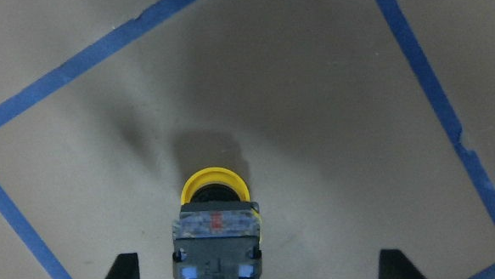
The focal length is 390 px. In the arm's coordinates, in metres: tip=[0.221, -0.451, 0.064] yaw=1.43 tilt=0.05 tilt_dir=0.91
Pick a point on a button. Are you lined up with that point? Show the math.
Button: pixel (215, 241)
Where the gripper would land: (256, 259)
Error right in the image: about -0.016 m
Error up in the image: about 0.009 m
Image right, in the arm's axes = (cos(yaw), sin(yaw)) = (cos(1.43), sin(1.43)) = (0.140, 0.990)
Image up, in the arm's axes = (-sin(yaw), cos(yaw)) = (-0.990, 0.140)
Move = error right * image right + error up * image up = -0.016 * (0.140, 0.990) + 0.009 * (-0.990, 0.140) = (-0.011, -0.015) m
Goal = tip + move = (0.221, -0.451) + (-0.011, -0.015) = (0.210, -0.466) m
Distance to move = sqrt((-0.011)^2 + (-0.015)^2) = 0.019 m
Lined up (within 0.02 m)? 0.019 < 0.02, so yes
